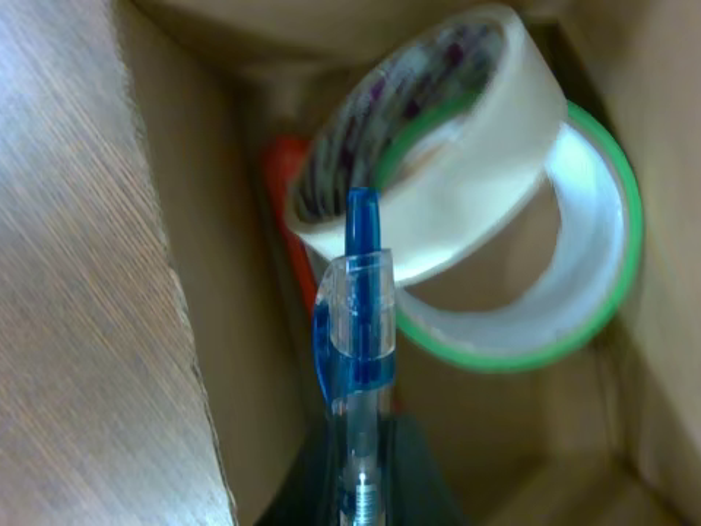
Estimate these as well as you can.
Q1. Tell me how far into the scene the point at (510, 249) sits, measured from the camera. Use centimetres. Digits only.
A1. 20.1

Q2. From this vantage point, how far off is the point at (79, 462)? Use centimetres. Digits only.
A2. 21.8

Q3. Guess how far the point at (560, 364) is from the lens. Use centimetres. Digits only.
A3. 20.7

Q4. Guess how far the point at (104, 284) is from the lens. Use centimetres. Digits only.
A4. 20.8

